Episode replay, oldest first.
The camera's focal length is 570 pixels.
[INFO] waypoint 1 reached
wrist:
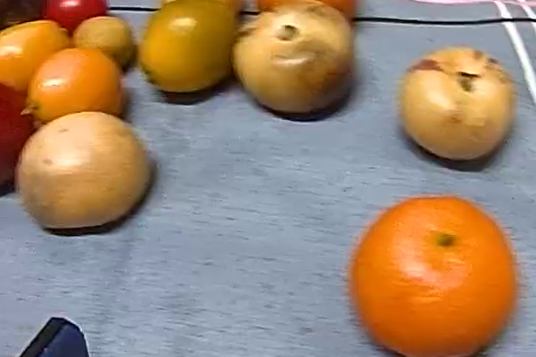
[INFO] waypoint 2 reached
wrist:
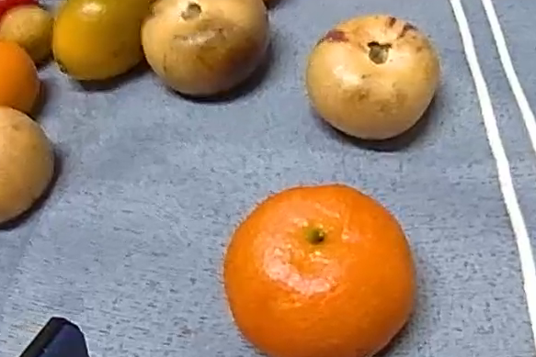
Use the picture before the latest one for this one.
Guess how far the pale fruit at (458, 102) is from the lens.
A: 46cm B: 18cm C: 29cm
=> B: 18cm
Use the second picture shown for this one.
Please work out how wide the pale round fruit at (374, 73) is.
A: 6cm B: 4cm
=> B: 4cm
